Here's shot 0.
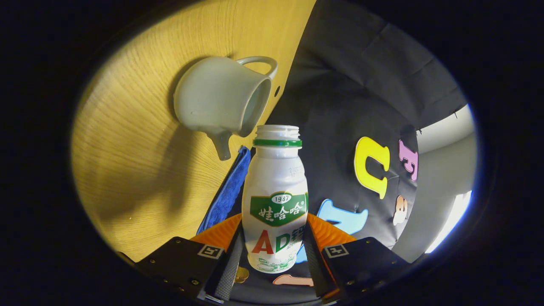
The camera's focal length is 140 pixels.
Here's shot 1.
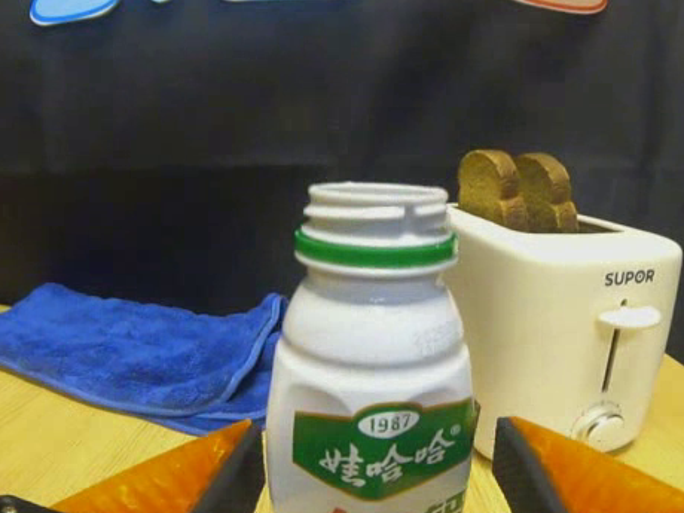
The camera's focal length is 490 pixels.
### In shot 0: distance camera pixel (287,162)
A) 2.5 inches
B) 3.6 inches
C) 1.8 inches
B) 3.6 inches

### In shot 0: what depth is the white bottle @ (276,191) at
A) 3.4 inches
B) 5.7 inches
A) 3.4 inches

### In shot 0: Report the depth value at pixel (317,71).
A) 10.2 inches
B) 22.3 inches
B) 22.3 inches

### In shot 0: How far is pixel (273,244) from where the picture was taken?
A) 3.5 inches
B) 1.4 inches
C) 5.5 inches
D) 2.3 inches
A) 3.5 inches

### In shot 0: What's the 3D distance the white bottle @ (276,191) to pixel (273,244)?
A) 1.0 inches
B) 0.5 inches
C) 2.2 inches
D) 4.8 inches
C) 2.2 inches

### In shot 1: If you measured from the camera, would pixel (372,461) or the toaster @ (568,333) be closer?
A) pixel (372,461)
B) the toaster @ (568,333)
A) pixel (372,461)

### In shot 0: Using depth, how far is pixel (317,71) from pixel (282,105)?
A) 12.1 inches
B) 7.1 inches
A) 12.1 inches

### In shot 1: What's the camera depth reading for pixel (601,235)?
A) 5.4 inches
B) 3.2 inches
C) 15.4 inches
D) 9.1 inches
D) 9.1 inches

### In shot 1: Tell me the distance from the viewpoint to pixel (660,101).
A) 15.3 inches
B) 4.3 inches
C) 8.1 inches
A) 15.3 inches

